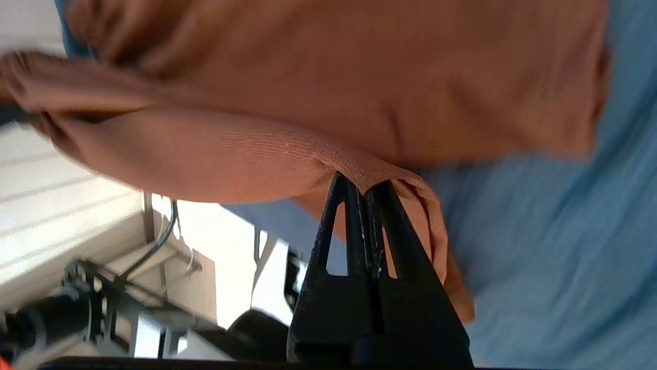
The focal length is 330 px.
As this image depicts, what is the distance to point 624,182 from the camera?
186 millimetres

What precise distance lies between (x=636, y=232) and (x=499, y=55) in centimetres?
13.1

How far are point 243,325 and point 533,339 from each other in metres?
0.467

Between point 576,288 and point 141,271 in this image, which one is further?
point 141,271

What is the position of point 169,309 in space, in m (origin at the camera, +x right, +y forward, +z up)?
(-0.264, 0.538, -0.202)

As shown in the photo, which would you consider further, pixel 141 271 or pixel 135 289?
pixel 141 271

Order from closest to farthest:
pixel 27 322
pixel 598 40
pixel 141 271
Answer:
pixel 598 40 → pixel 27 322 → pixel 141 271

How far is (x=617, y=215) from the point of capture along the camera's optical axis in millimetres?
193

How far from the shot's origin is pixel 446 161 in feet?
0.748

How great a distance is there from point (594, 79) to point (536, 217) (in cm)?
8.8

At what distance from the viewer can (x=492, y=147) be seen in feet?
0.699

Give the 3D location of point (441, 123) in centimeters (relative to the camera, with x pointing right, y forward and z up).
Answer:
(7.3, 21.7, 4.1)

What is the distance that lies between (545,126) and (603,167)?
4.1 cm

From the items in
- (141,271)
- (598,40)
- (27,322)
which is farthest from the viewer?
(141,271)

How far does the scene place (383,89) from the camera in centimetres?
22.0

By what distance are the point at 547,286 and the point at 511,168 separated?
8.9 cm

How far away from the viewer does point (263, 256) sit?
926 mm

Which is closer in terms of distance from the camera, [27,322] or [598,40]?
[598,40]

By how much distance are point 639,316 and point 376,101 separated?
0.705 feet

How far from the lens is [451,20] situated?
198 millimetres

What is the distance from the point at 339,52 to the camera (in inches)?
8.85

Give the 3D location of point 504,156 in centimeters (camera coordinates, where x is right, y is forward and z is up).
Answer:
(11.3, 21.4, 1.9)

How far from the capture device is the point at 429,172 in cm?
23.8
